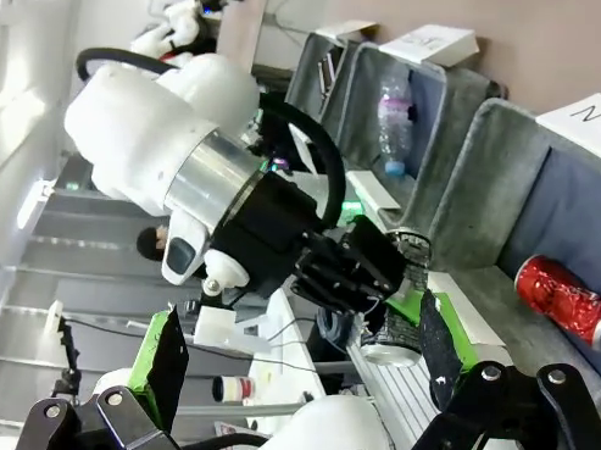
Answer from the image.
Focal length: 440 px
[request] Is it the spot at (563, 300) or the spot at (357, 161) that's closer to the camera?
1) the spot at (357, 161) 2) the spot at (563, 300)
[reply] 2
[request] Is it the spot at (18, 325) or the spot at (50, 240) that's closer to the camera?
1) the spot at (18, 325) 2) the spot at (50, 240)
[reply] 1
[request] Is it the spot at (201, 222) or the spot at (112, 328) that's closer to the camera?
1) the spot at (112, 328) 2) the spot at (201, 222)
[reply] 2
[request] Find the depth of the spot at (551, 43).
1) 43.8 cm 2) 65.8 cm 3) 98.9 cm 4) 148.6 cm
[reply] 1
